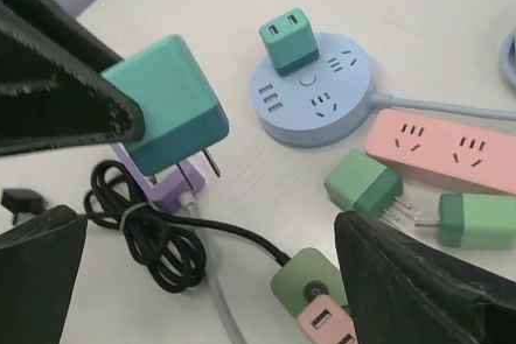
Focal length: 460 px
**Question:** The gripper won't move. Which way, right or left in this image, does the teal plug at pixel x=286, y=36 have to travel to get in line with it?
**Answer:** Left.

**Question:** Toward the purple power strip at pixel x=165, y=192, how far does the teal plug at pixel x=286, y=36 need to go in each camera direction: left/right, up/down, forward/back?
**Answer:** 0.103 m to the left, 0.131 m down, 0.023 m forward.

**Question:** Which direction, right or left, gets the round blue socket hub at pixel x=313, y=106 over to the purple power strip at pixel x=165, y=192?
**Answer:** Left.

